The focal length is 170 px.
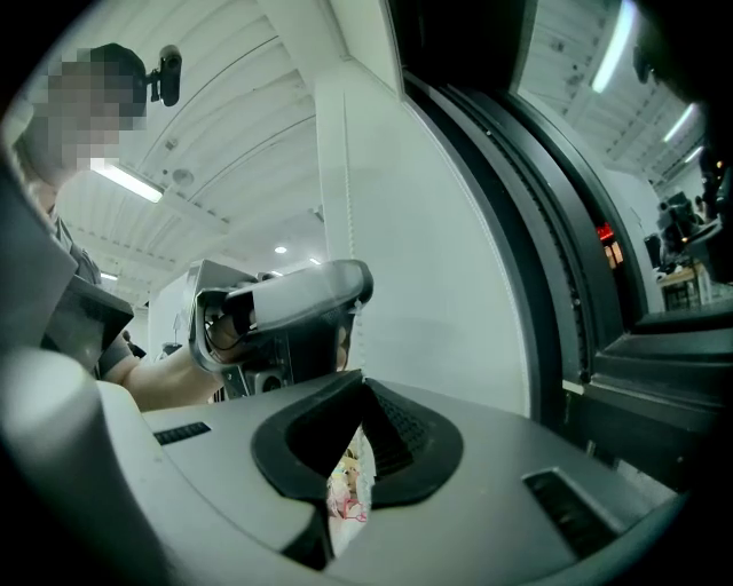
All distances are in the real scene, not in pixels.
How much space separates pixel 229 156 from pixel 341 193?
5.494 ft

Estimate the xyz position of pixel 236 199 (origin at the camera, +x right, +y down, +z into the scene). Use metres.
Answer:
(-1.398, -1.024, 1.510)

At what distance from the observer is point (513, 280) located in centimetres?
17.2

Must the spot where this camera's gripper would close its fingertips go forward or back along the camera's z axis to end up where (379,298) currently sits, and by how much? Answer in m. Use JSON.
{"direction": "forward", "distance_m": 0.125}

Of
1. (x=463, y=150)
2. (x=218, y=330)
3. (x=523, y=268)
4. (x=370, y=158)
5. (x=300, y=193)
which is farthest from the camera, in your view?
(x=300, y=193)

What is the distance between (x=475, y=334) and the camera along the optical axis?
188 mm

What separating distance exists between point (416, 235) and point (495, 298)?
13.5 centimetres

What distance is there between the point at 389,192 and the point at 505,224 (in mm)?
175

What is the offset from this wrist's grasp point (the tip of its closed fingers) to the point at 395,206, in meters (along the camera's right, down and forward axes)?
(0.056, -0.186, 0.141)

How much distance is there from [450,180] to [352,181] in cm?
16.6

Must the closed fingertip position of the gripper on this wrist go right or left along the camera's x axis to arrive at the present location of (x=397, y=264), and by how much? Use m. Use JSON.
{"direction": "right", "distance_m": 0.053}

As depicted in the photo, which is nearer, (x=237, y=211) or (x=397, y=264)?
(x=397, y=264)

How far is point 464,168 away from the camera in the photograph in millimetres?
207

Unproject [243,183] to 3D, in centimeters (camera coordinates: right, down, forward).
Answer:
(-120.5, -109.3, 135.2)

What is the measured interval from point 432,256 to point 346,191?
0.18 m

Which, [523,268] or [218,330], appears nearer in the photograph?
[218,330]

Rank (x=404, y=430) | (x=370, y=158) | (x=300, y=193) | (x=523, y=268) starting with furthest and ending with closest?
(x=300, y=193), (x=370, y=158), (x=523, y=268), (x=404, y=430)

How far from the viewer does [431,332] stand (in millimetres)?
207

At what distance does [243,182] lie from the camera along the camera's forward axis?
133.8 cm

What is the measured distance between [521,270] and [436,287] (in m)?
0.11

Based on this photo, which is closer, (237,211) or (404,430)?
(404,430)

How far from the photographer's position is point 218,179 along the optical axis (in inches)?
46.65

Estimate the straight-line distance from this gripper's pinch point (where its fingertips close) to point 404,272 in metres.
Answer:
0.16

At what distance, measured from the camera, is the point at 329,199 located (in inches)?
10.85

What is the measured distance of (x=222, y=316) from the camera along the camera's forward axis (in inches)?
4.44

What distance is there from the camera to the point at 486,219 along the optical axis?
198mm

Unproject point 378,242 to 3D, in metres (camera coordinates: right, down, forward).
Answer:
(0.021, -0.074, 0.244)
